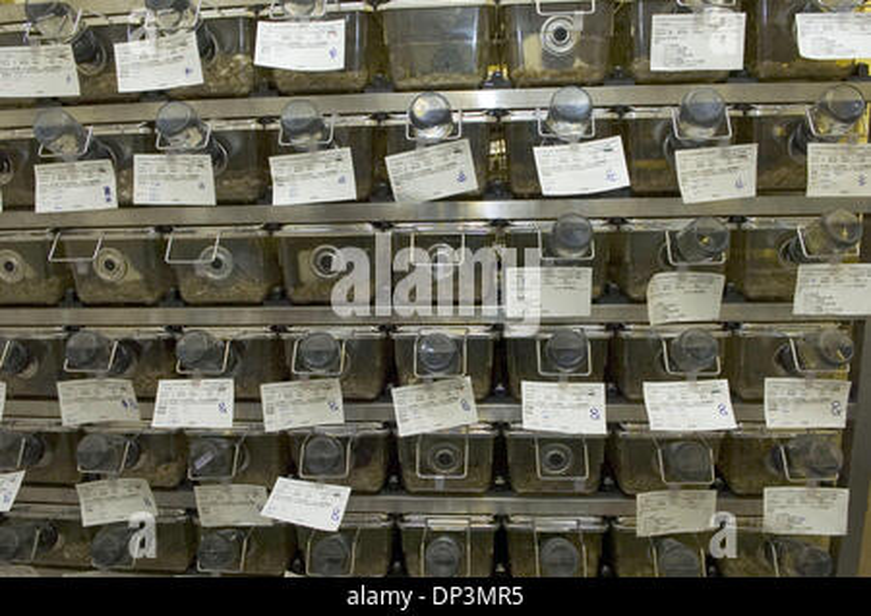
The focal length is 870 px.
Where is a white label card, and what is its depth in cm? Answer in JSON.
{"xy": [581, 167], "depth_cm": 122.0}
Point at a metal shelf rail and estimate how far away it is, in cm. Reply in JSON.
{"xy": [382, 409], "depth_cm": 133.8}
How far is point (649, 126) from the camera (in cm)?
124.1
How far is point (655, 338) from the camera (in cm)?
129.8
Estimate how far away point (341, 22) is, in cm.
120.1
